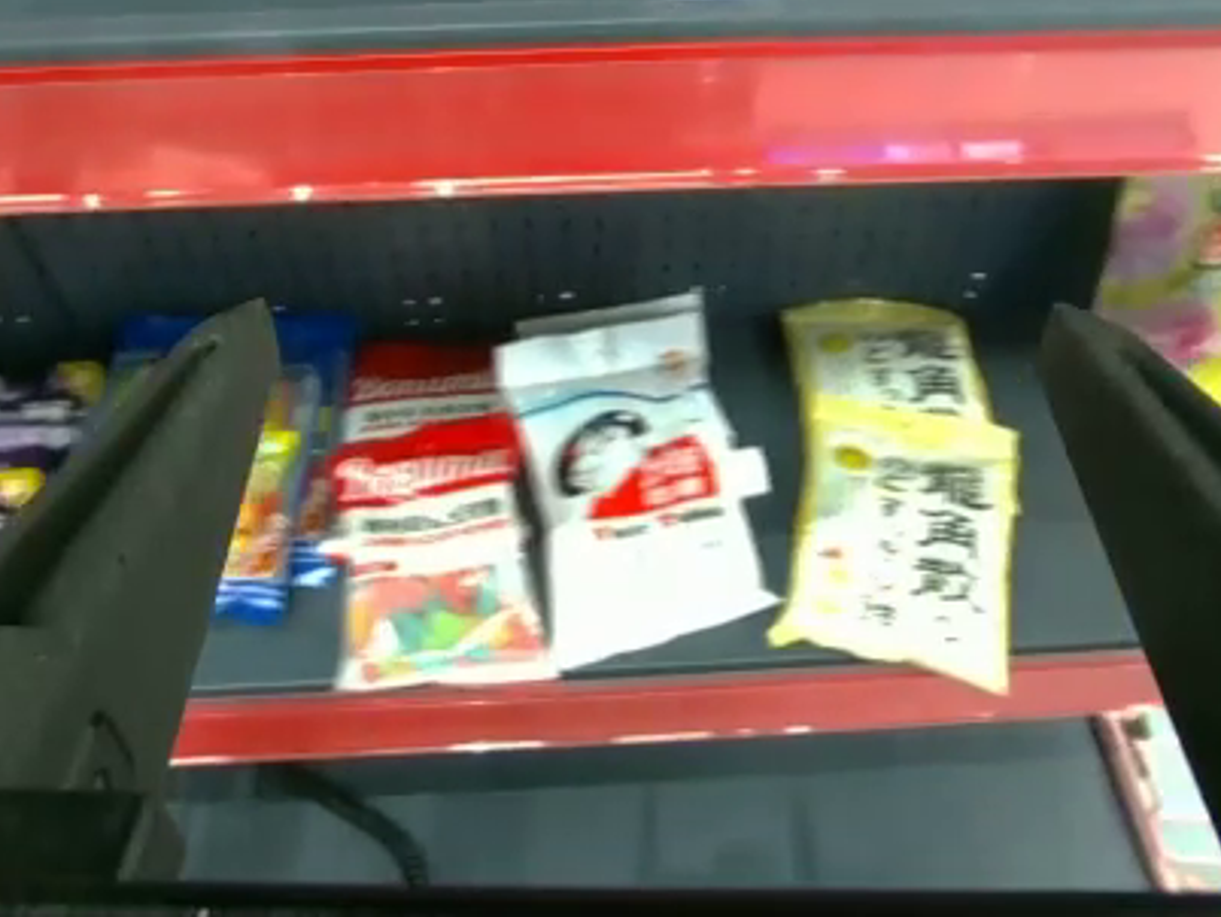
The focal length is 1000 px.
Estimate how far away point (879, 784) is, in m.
0.924
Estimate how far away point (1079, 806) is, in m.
0.912
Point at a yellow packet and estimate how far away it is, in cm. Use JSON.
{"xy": [900, 599], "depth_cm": 59.5}
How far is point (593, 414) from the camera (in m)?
0.650
